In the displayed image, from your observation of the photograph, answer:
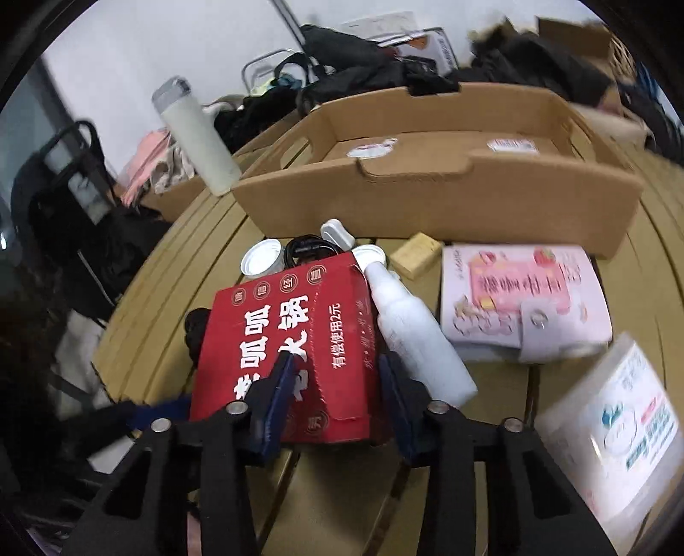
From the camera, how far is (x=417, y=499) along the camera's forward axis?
93mm

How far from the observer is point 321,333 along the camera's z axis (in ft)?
0.41

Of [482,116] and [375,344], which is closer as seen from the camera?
[375,344]

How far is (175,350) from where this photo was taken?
0.21 meters

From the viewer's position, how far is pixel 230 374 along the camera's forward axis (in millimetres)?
131

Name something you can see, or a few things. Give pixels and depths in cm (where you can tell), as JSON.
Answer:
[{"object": "white bottle", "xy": [414, 338], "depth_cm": 11.9}, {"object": "open cardboard tray", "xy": [436, 187], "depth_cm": 13.9}, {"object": "pink packet", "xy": [521, 300], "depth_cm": 11.5}, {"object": "tall white flask", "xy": [194, 137], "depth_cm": 30.3}, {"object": "white tissue pack", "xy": [619, 423]}, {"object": "white lid", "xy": [261, 255], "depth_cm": 21.6}]

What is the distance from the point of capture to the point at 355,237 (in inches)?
7.91

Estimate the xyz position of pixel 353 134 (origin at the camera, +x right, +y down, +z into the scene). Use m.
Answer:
(0.022, -0.216, 0.319)

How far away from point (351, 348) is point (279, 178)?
130 millimetres

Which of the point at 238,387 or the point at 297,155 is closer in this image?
the point at 238,387

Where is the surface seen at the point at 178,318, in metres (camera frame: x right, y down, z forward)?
(-0.165, 0.029, 0.238)

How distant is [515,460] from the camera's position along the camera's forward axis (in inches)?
1.91

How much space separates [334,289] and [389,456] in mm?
93

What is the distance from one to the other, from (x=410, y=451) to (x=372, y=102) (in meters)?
0.35

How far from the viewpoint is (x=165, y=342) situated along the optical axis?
0.23 meters

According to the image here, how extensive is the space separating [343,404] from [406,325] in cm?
4.9

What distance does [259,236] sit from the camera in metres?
0.27

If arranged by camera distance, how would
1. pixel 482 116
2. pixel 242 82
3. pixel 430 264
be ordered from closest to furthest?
pixel 430 264
pixel 482 116
pixel 242 82
